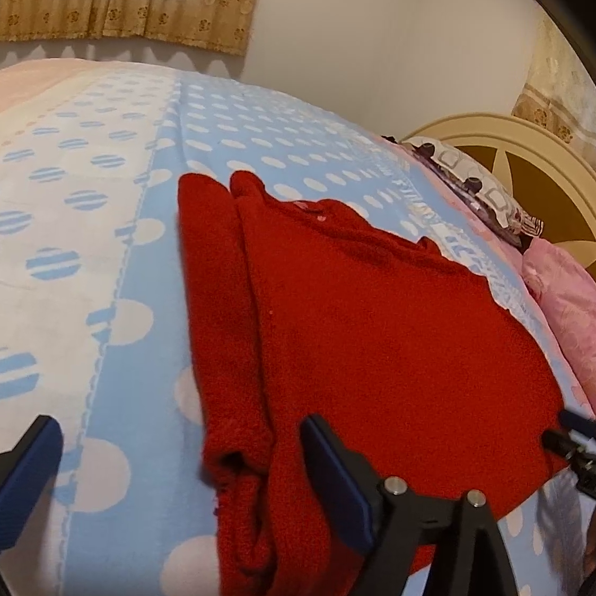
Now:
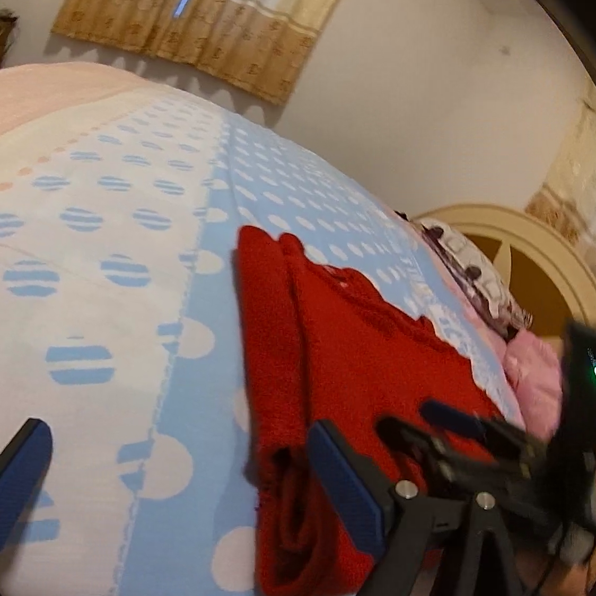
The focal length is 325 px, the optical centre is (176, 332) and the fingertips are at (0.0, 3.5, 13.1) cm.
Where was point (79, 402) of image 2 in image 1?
[5, 418]
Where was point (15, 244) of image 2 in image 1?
out of view
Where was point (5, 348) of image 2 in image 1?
out of view
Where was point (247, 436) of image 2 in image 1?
[197, 425]
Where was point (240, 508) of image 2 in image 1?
[193, 514]
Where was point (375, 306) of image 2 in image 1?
[363, 236]
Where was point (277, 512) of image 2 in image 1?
[233, 521]
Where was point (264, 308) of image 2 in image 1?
[209, 266]
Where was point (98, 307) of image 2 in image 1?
[23, 310]
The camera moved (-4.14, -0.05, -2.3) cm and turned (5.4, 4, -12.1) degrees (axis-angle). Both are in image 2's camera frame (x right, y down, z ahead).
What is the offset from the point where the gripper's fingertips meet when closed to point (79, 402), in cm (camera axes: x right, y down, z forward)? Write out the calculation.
Match in image 1: (5, 418)
Lens distortion: too large to triangulate
Depth by eye ≈ 12.5 cm
Right of the camera ≈ -3.9 cm
Down from the camera ≈ 2.8 cm
From the fingertips = (right, down, depth) - fingertips = (-3.9, 2.8, 12.5) - (0.0, 3.5, 13.1) = (-3.9, -0.7, -0.6) cm
Between the fingers? maybe
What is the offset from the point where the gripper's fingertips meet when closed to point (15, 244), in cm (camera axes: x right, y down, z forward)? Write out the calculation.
Match in image 1: out of view, so can't triangulate
Depth by eye ≈ 16.7 cm
Right of the camera ≈ -9.4 cm
Down from the camera ≈ -5.1 cm
From the fingertips = (right, down, depth) - fingertips = (-9.4, -5.1, 16.7) - (0.0, 3.5, 13.1) = (-9.4, -8.6, 3.6) cm
Between the fingers? no
